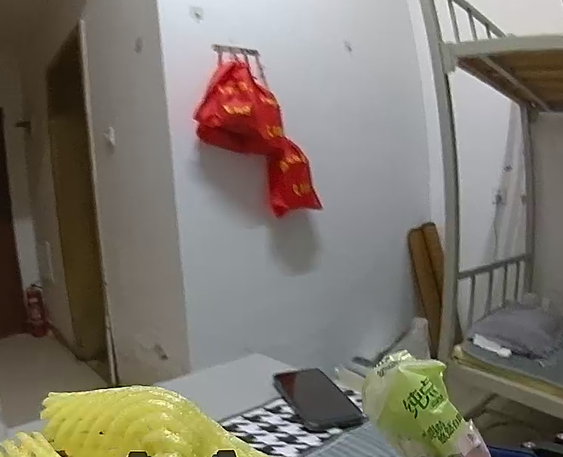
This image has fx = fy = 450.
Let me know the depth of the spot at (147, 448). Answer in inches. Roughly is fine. It's about 4 inches away.
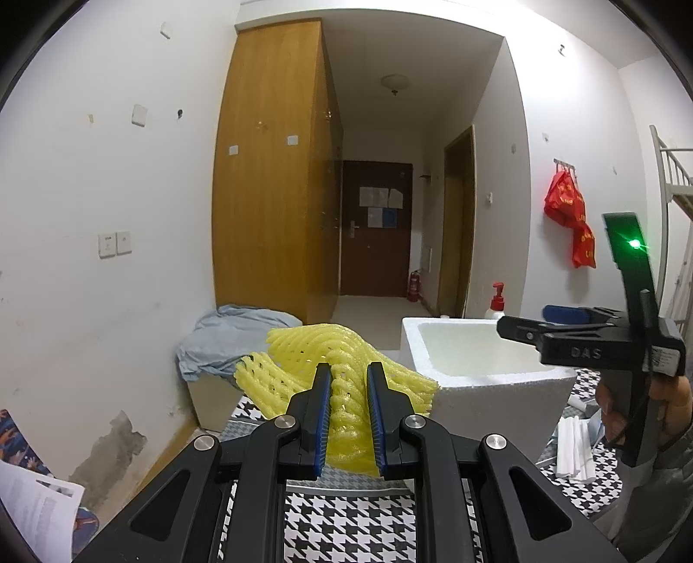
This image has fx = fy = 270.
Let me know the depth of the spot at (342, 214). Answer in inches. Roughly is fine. It's about 151 inches away.
